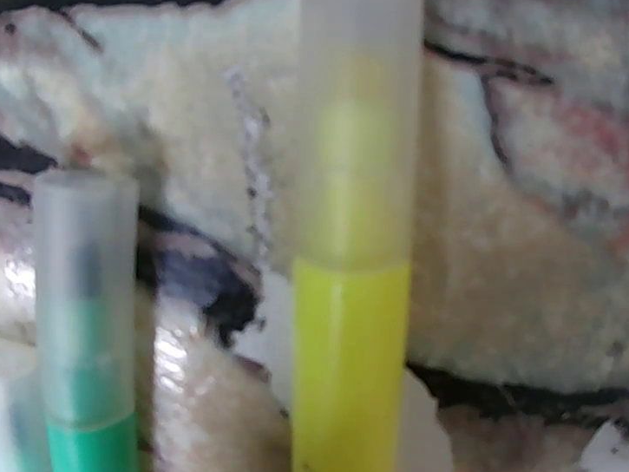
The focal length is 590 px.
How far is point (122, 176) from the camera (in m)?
0.079
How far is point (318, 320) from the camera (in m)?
0.073
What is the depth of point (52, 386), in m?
0.076
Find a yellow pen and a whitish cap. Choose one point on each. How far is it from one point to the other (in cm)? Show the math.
Yellow pen: at (350, 367), depth: about 7.3 cm
Whitish cap: at (361, 107), depth: about 6.9 cm
Gap in the image plane: about 3.2 cm
Depth gap = 7.3 - 6.9 = 0.4 cm
Straight-line distance = sqrt(gap in the image plane^2 + depth gap^2) = sqrt(3.2^2 + 0.4^2) = 3.2 cm
